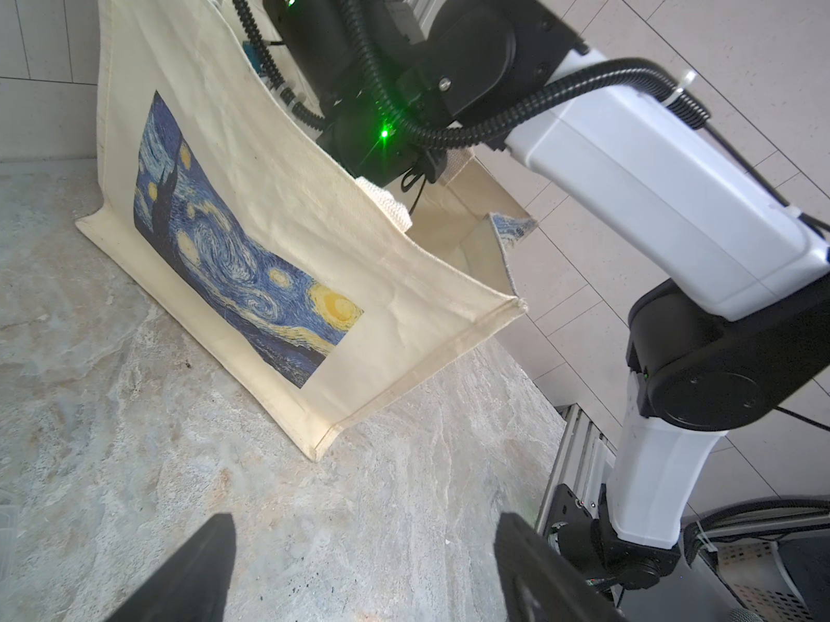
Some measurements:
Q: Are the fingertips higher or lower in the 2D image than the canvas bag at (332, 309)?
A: lower
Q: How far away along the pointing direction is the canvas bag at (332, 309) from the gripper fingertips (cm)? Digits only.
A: 18.0
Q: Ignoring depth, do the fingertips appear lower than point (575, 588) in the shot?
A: no
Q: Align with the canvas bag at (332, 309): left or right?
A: left
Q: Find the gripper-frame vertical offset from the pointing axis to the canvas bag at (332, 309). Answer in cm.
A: down 2.1
